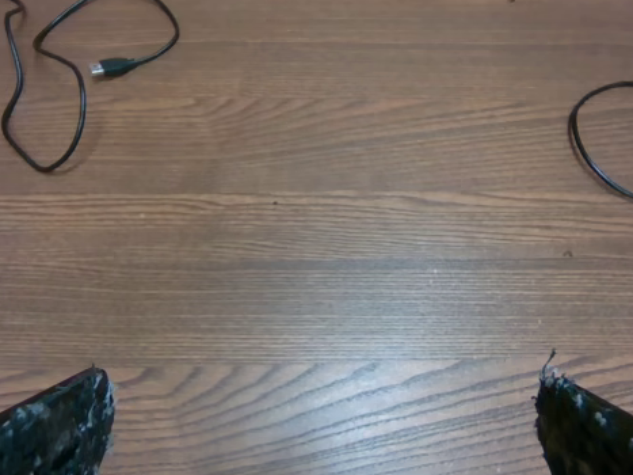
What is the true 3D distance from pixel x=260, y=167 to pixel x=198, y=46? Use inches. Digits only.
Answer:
7.4
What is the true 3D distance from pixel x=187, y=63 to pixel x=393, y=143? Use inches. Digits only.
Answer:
9.9
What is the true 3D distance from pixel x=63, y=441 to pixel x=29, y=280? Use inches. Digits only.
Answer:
14.2
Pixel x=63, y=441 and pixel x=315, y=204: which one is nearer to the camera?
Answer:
pixel x=63, y=441
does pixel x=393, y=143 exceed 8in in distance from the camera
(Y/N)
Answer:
Y
